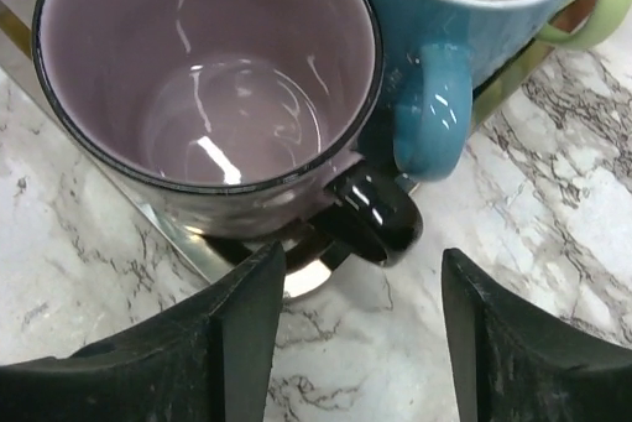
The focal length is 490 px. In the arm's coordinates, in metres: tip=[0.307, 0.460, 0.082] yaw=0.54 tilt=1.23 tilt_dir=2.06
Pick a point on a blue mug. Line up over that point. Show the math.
Blue mug: pixel (458, 3)
Spot straight below the gripper: (346, 293)
Offset right in the image ≈ 0.021 m
Offset up in the image ≈ 0.062 m
Image right, in the arm's axes = (cos(yaw), sin(yaw)) = (cos(0.54), sin(0.54)) = (0.858, 0.514)
Image up, in the arm's axes = (-sin(yaw), cos(yaw)) = (-0.514, 0.858)
Move = offset right × image right + offset up × image up = 0.021 × (0.858, 0.514) + 0.062 × (-0.514, 0.858) = (-0.014, 0.064) m
Target = tip + move = (0.307, 0.460) + (-0.014, 0.064) = (0.293, 0.524) m
Length of the move = √((-0.014)² + 0.064²) = 0.066 m
Lined up already (within 0.02 m)? 0.066 ≥ 0.02, so no
